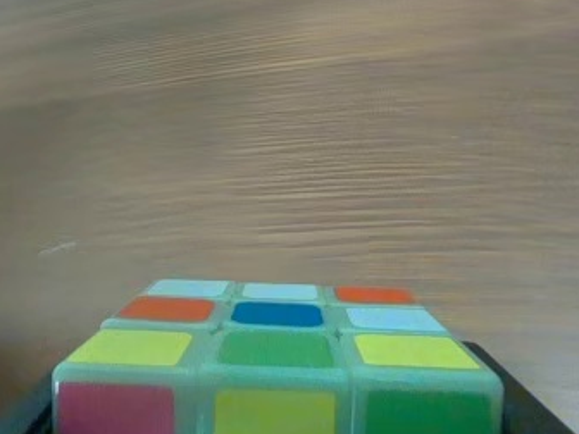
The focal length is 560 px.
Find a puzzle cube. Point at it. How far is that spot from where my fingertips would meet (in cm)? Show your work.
Where the fingertips would meet: pixel (252, 380), depth ≈ 9.5 cm
Puzzle cube: pixel (276, 383), depth ≈ 6.8 cm
Forward = object depth - fingertip depth = 6.8 - 9.5 = -2.7 cm
Right of the fingertips ≈ 0.3 cm
Down from the fingertips ≈ -1.0 cm
Distance = √(forward² + right² + down²) = √((-2.7)² + 0.3² + (-1.0)²) = 2.9 cm
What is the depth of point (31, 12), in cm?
39.0
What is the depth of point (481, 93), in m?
0.279
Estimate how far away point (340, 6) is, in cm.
31.3
